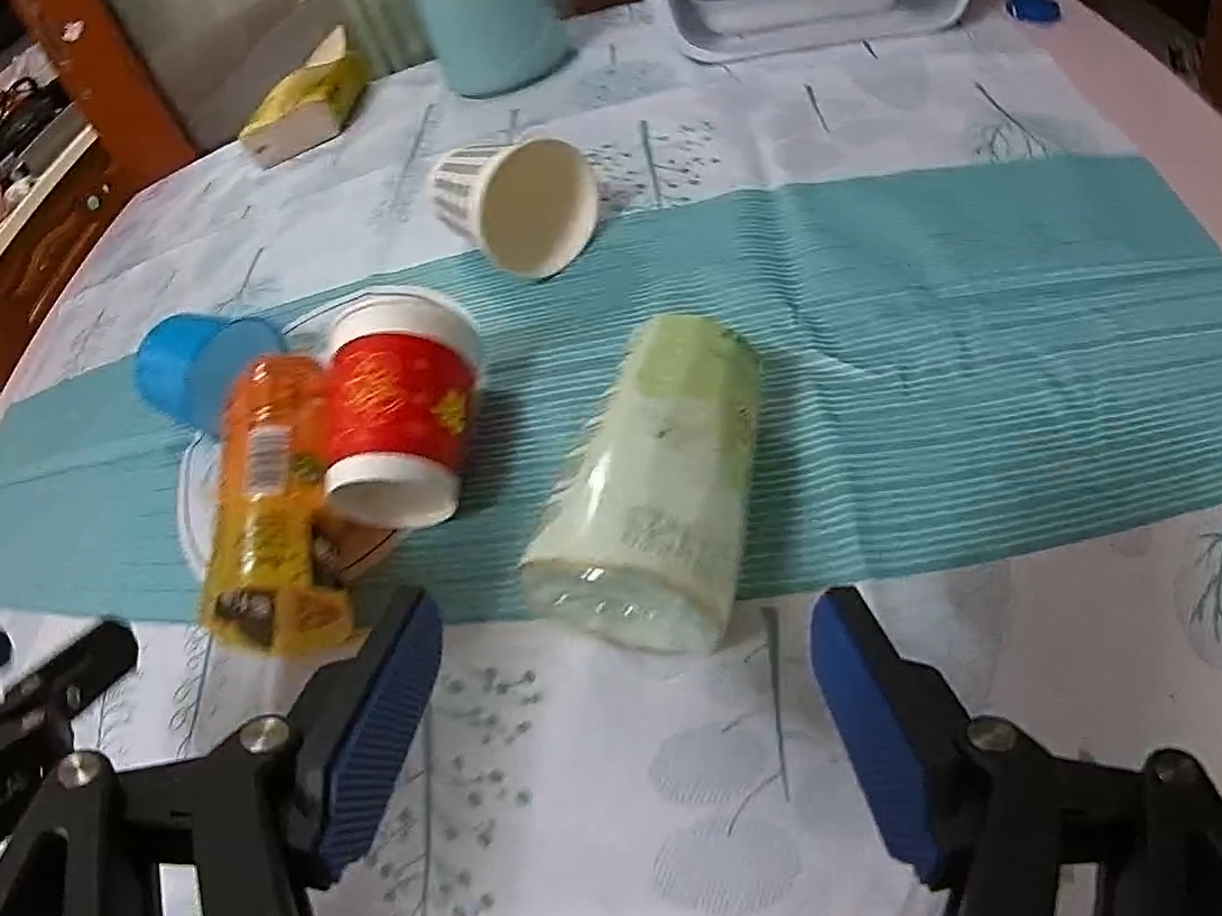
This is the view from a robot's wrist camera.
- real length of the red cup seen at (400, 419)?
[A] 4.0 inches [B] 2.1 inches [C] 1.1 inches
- A
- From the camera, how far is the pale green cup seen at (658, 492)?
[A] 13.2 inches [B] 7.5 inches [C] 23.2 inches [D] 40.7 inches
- B
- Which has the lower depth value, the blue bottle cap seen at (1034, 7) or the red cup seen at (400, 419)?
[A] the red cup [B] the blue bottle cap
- A
